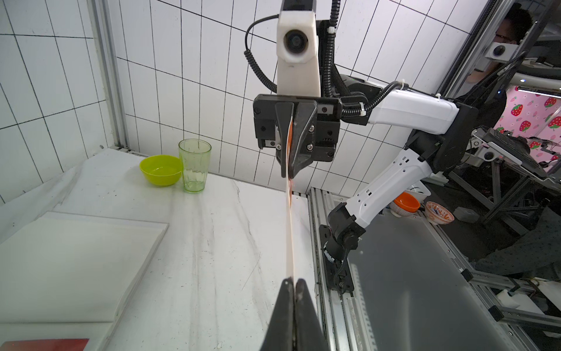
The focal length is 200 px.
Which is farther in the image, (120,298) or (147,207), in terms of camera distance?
(147,207)

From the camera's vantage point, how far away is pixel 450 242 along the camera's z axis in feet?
2.529

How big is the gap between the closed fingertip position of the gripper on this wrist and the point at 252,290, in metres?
0.379

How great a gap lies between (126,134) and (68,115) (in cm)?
17.8

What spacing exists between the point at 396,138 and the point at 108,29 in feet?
3.079

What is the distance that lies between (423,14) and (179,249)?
0.849m

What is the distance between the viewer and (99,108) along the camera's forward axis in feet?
2.020

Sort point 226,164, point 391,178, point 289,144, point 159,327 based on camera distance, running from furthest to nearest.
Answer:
1. point 226,164
2. point 391,178
3. point 159,327
4. point 289,144

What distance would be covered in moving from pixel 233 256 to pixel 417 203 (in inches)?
29.17

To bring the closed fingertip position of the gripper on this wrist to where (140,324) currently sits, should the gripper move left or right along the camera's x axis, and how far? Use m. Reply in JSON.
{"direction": "left", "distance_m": 0.248}

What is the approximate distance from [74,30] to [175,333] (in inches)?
28.15

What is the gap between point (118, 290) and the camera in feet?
1.140

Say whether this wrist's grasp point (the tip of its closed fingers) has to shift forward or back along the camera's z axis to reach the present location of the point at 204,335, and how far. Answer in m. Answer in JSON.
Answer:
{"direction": "forward", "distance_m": 0.242}

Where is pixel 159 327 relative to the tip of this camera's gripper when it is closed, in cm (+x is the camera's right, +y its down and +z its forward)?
(-21.8, 18.7, 23.3)

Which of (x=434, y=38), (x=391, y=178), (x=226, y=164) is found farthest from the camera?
(x=226, y=164)

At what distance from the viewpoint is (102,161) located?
1.927 ft

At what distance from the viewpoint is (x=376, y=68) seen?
0.605 metres

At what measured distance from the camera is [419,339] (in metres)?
0.434

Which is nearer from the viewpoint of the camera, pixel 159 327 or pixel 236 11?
pixel 159 327

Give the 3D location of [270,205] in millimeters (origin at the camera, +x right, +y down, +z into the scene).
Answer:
(-60, 91, 652)

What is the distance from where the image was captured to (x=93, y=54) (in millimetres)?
563

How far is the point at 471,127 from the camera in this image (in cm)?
35.8

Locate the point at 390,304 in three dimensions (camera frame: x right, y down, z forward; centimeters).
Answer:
(24.9, 29.6, 48.4)

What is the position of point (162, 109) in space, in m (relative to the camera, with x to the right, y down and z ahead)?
(-0.431, -0.212, 0.666)

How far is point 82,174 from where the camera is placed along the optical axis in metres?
0.527

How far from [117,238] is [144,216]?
73mm

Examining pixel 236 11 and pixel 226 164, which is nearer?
pixel 236 11
